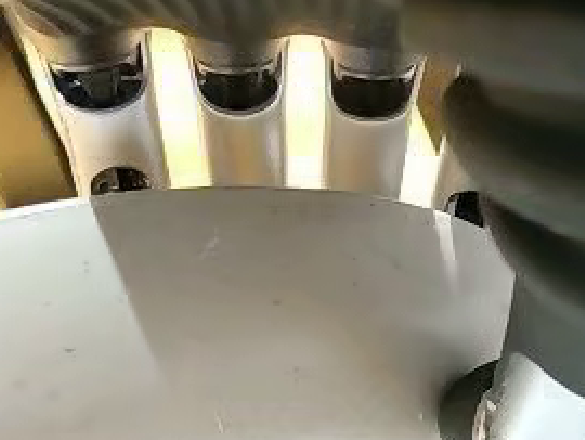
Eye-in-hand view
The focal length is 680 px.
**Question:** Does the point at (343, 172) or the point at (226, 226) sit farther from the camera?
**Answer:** The point at (343, 172)

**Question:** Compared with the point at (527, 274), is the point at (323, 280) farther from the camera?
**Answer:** Yes

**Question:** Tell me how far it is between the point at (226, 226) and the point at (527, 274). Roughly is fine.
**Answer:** About 43mm

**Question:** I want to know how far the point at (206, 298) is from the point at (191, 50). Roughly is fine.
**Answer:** About 59mm

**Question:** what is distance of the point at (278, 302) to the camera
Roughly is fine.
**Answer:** About 98mm

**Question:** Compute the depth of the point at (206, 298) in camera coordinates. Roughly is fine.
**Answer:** About 95mm

